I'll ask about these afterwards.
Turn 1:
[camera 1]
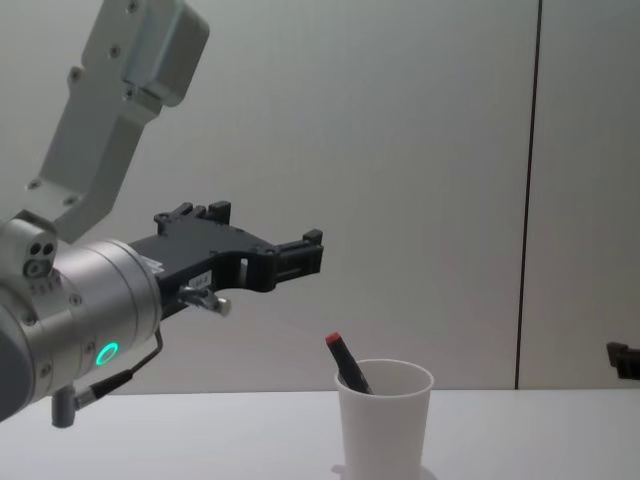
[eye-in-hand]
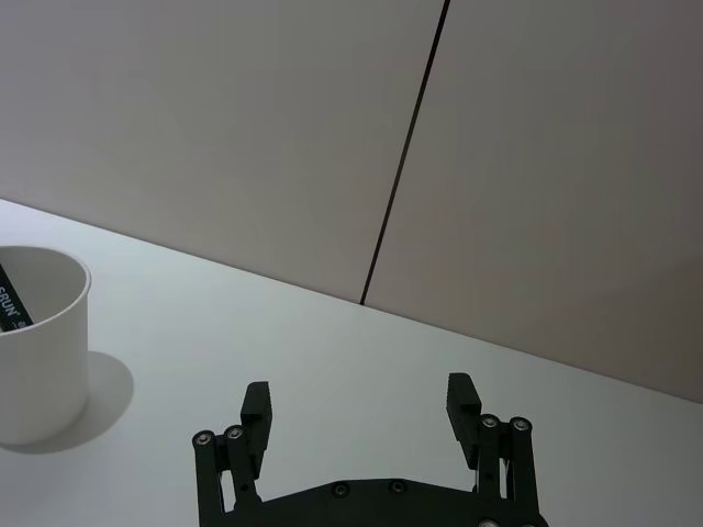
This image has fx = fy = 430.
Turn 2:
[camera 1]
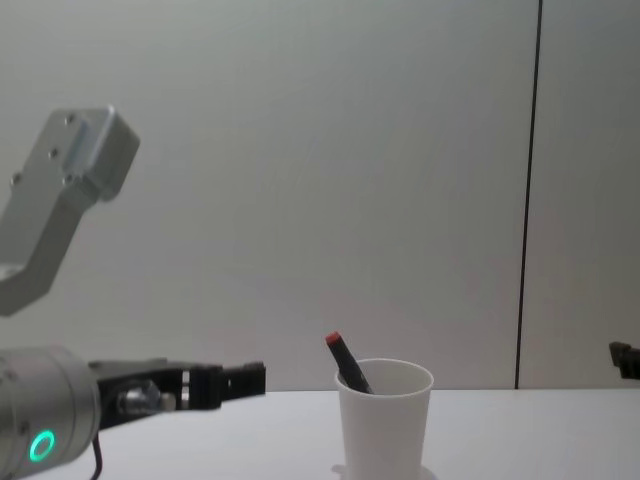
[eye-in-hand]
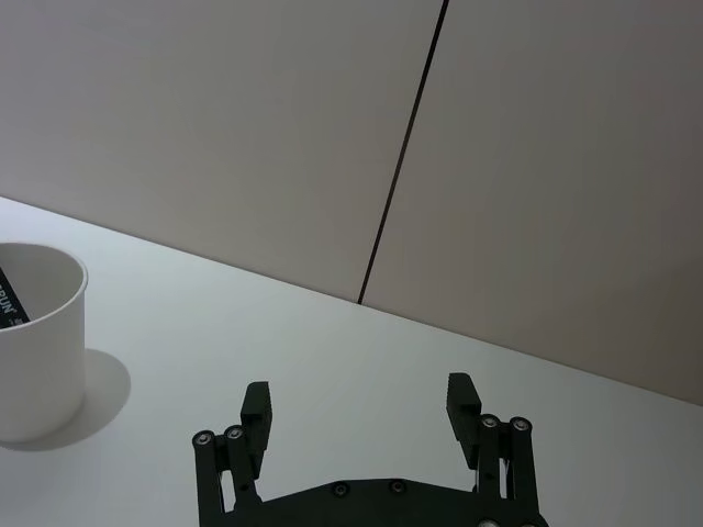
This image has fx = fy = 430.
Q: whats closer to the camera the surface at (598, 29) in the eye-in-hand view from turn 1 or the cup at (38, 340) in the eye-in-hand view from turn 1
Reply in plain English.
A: Measured from the camera, the closer of the surface at (598, 29) in the eye-in-hand view from turn 1 and the cup at (38, 340) in the eye-in-hand view from turn 1 is the cup at (38, 340) in the eye-in-hand view from turn 1.
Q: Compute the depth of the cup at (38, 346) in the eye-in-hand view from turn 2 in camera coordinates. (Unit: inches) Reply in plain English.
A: The cup at (38, 346) in the eye-in-hand view from turn 2 has a depth from the camera of 9.7 inches.
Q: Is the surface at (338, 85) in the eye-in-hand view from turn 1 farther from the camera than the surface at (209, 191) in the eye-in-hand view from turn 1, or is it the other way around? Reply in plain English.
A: Of the surface at (338, 85) in the eye-in-hand view from turn 1 and the surface at (209, 191) in the eye-in-hand view from turn 1, the one farther from the camera is the surface at (209, 191) in the eye-in-hand view from turn 1.
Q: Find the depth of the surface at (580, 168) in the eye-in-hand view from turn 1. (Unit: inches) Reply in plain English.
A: The camera depth at the surface at (580, 168) in the eye-in-hand view from turn 1 is 14.5 inches.
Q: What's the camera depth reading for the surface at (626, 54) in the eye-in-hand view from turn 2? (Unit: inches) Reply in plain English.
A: The camera sees the surface at (626, 54) in the eye-in-hand view from turn 2 at a depth of 12.5 inches.
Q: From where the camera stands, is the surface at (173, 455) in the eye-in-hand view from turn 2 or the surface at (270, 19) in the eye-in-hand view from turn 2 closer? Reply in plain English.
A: Out of the surface at (173, 455) in the eye-in-hand view from turn 2 and the surface at (270, 19) in the eye-in-hand view from turn 2, closest to the camera is the surface at (173, 455) in the eye-in-hand view from turn 2.
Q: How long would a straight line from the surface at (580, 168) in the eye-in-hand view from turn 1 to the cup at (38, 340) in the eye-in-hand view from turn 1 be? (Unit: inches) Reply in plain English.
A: The surface at (580, 168) in the eye-in-hand view from turn 1 and the cup at (38, 340) in the eye-in-hand view from turn 1 are 16.2 inches apart.
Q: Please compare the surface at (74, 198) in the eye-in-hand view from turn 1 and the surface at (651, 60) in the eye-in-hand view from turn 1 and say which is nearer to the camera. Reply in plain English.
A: From the camera's viewpoint, the closer of the surface at (74, 198) in the eye-in-hand view from turn 1 and the surface at (651, 60) in the eye-in-hand view from turn 1 is the surface at (651, 60) in the eye-in-hand view from turn 1.
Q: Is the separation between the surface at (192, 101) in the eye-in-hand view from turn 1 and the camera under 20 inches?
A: yes
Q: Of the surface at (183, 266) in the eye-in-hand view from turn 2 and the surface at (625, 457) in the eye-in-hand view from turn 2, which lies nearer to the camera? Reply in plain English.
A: Between the surface at (183, 266) in the eye-in-hand view from turn 2 and the surface at (625, 457) in the eye-in-hand view from turn 2, the one more in the foreground is the surface at (625, 457) in the eye-in-hand view from turn 2.
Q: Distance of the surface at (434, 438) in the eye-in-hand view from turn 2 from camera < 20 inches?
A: yes
